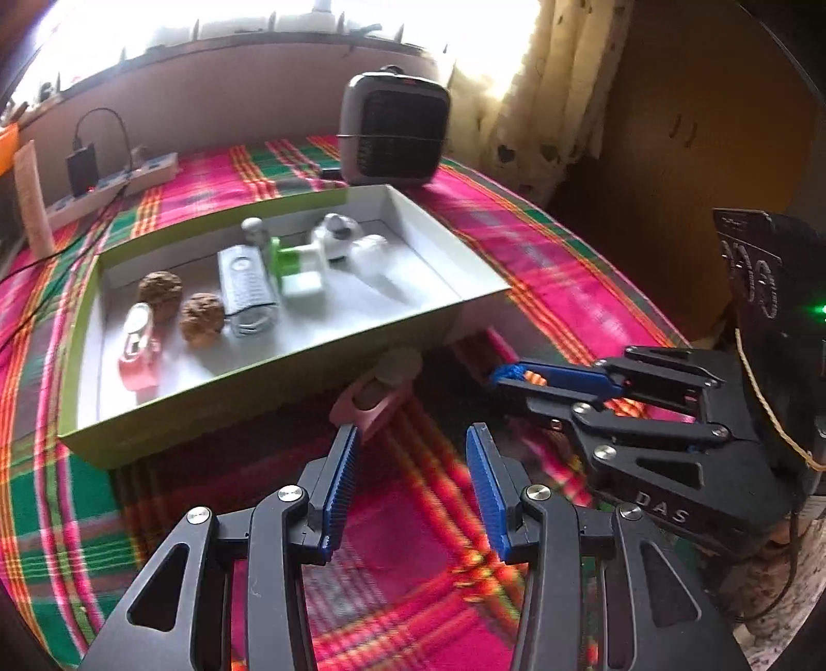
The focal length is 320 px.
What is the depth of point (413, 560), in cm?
10.7
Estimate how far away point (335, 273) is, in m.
0.205
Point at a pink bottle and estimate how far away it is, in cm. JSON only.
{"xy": [368, 404], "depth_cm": 13.6}
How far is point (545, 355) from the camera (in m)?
0.199
